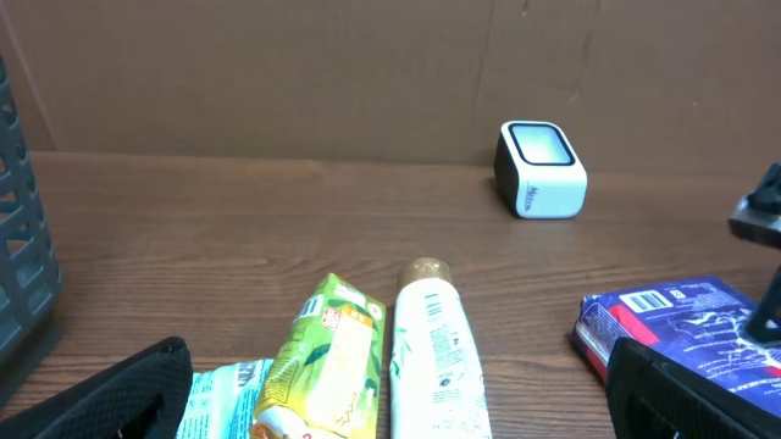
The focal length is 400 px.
If someone said the white tube is to the right of the green packet @ x=319, y=401 in this photo, would they be right? yes
Suppose someone at the camera is told the green packet @ x=319, y=401 is rightward of the white tube. Were they told the truth? no
